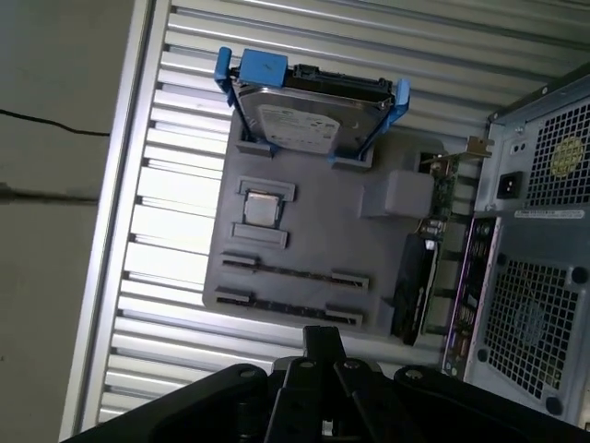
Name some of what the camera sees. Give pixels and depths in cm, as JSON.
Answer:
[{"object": "silver hard drive", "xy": [310, 116], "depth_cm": 25.3}, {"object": "parts holder", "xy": [304, 232], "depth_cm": 36.4}, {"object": "green expansion card", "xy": [443, 189], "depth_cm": 30.4}]

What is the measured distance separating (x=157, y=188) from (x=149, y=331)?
0.147m

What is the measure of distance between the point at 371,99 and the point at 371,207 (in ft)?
0.394

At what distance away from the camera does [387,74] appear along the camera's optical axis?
0.371m

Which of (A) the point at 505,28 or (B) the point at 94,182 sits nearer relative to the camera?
(A) the point at 505,28

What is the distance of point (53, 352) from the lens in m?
1.152

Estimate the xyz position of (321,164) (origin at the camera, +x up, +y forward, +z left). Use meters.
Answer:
(0.060, 0.363, -0.026)

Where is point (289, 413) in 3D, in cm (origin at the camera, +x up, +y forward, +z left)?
(-4.3, 8.2, 0.1)

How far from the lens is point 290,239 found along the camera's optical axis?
365mm

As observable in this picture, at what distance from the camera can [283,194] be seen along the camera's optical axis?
0.356 meters

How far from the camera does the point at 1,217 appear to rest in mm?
1148

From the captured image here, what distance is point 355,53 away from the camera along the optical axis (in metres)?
0.370

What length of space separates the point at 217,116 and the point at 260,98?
0.152 metres

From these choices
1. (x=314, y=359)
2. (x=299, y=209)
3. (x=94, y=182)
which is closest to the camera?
(x=314, y=359)

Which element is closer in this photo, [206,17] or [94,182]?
[206,17]

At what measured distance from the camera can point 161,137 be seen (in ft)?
1.214

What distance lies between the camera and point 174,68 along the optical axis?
14.60 inches

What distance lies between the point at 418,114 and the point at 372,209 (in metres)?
0.133
